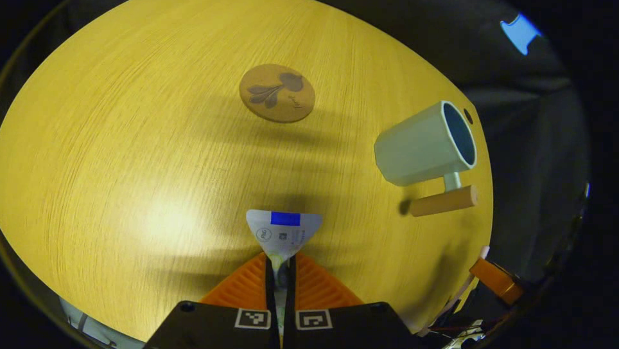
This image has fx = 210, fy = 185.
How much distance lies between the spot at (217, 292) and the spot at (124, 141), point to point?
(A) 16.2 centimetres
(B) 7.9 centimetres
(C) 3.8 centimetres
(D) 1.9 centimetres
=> A
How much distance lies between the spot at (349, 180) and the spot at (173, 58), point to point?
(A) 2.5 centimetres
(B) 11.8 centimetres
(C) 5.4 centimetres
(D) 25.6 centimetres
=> D
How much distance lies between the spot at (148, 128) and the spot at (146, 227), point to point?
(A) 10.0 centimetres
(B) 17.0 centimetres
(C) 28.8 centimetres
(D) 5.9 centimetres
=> A
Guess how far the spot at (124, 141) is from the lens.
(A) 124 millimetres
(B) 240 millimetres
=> A
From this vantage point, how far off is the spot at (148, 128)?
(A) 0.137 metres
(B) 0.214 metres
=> A
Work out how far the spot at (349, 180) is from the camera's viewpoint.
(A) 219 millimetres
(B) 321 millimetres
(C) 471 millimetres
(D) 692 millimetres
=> A
